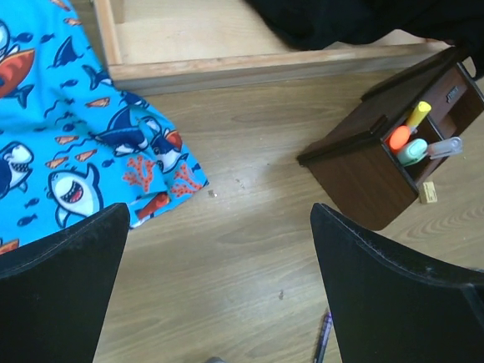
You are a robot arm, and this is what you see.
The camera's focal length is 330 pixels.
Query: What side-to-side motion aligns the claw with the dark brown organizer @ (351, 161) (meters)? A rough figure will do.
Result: 0.14 to the right
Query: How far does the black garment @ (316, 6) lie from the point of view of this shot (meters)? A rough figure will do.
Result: 0.41
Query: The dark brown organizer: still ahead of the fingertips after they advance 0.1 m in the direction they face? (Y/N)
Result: Y
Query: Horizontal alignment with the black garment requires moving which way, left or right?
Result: right
